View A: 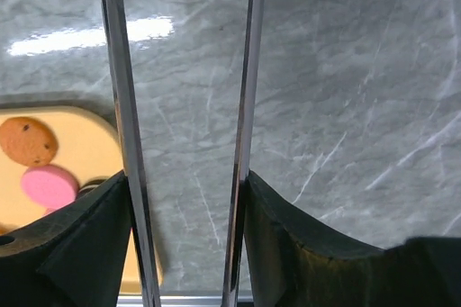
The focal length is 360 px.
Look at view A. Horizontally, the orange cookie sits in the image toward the left.
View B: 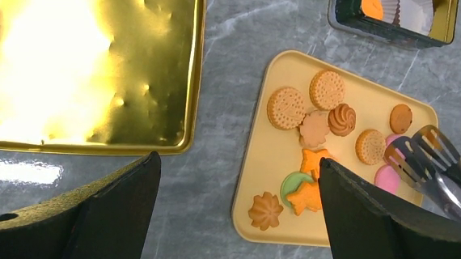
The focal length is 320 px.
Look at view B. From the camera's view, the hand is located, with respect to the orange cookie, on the left.
